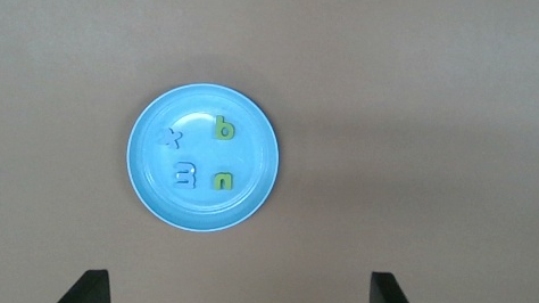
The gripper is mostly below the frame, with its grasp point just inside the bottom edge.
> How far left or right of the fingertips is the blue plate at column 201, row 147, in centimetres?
8.0 cm to the left
